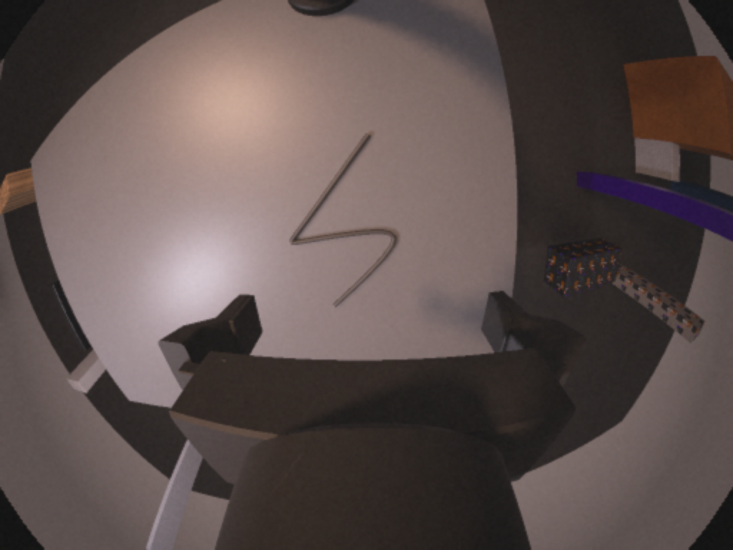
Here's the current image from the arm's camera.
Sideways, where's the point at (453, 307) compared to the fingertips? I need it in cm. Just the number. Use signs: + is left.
-12.3
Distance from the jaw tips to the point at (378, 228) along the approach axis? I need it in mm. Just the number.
222
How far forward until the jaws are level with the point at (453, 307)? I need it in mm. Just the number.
229
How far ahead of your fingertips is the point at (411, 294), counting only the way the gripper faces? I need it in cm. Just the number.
22.5
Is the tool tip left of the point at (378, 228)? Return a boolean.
True
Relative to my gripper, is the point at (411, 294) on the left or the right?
right
